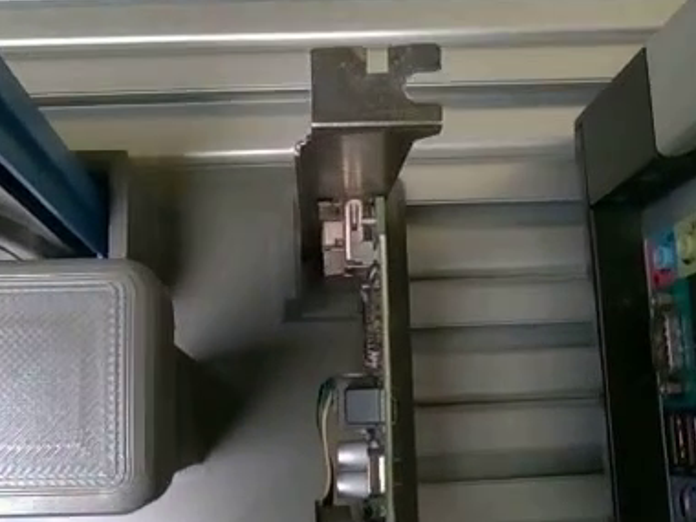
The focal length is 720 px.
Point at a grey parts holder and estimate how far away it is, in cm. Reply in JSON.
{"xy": [44, 376], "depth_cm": 7.7}
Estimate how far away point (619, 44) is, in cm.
23.9
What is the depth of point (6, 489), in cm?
7.6
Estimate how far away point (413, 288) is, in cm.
23.0
